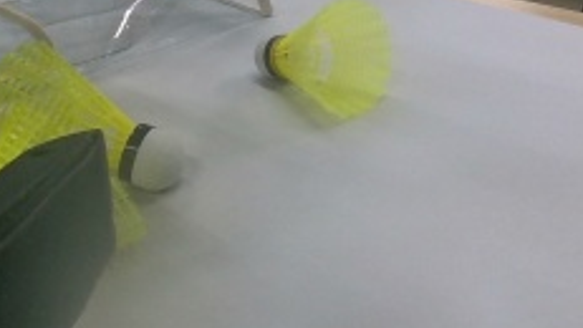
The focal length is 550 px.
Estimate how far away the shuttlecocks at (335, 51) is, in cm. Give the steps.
Physical span ≈ 6.1 cm
Opposite edges: (306, 22), (383, 99)
Apparent span = √((383 - 306)² + (99 - 22)²) = 109 px
Depth = focal length × physical span / apparent span = 550 × 6.1 / 109 = 30.8 cm
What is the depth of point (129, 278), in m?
0.197
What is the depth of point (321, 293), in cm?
19.0
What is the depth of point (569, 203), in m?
0.233
